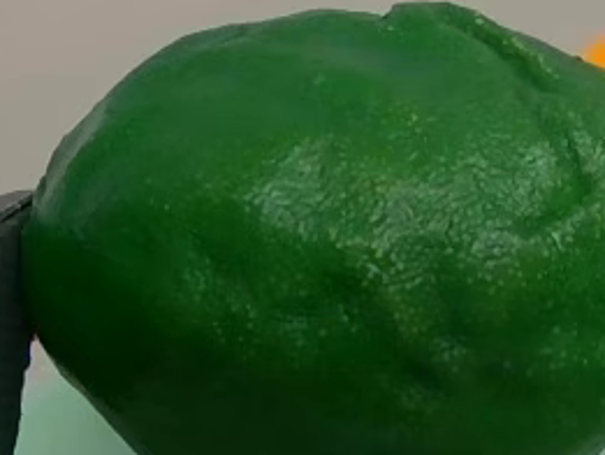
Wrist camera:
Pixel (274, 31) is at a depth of 9.3 cm.
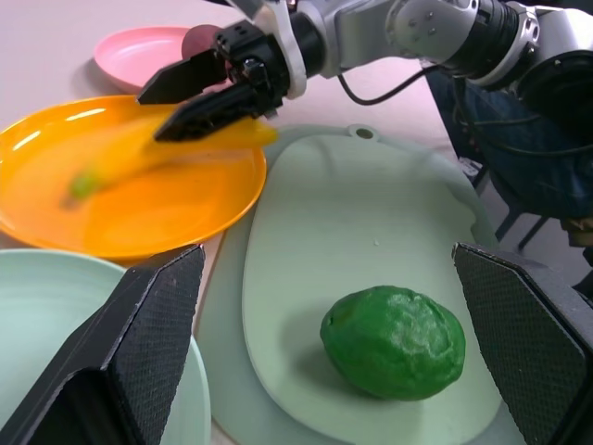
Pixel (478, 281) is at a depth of 8.9 cm.
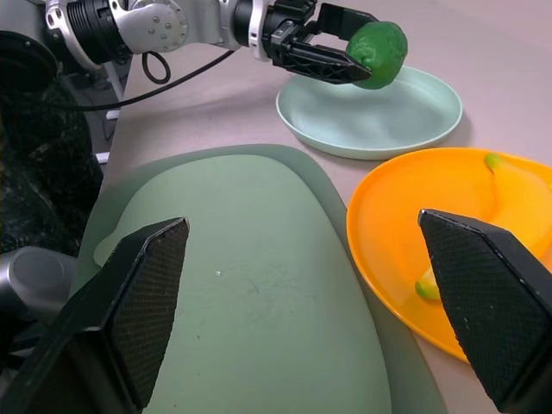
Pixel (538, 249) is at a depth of 21.6 cm.
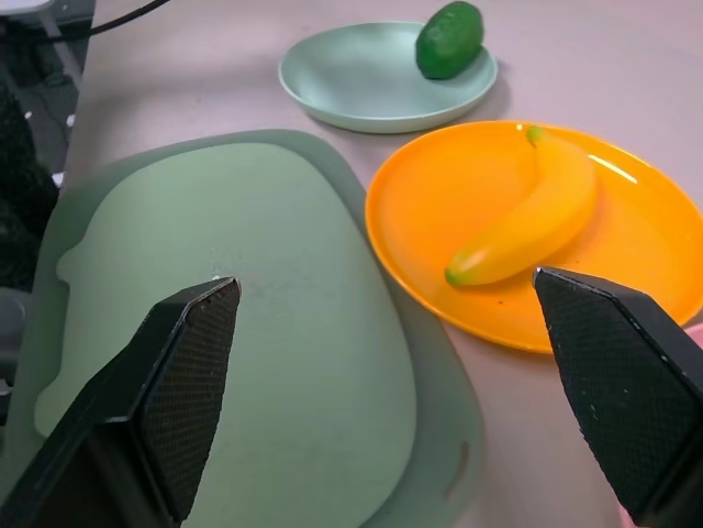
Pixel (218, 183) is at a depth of 31.3 cm.
